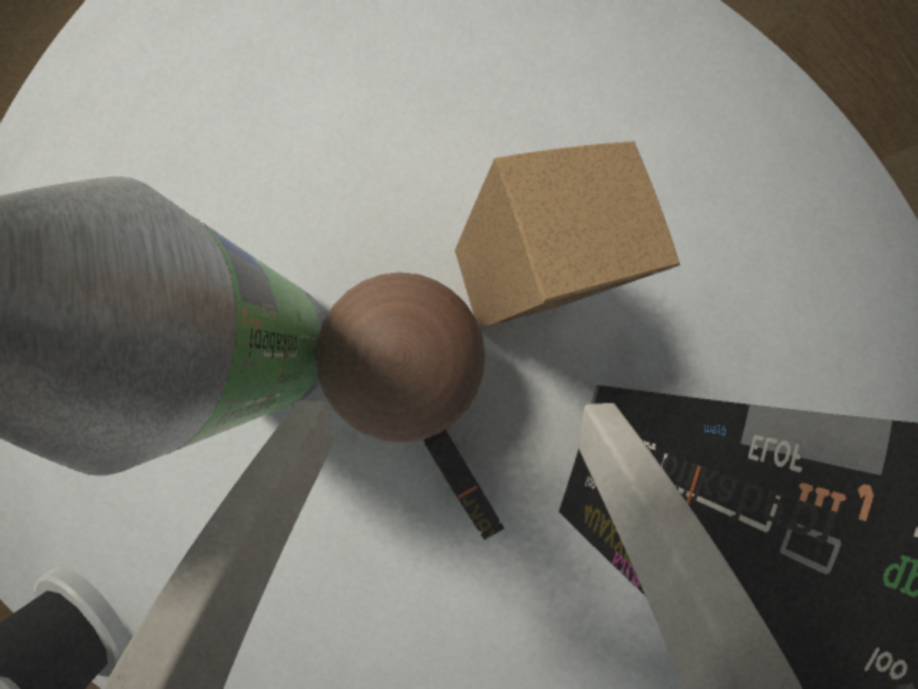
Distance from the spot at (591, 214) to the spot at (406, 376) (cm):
7 cm
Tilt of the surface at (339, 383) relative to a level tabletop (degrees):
42°
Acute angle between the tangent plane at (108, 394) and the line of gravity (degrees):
26°
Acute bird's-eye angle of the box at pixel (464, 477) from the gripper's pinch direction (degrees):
60°
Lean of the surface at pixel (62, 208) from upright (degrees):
26°
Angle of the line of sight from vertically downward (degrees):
7°
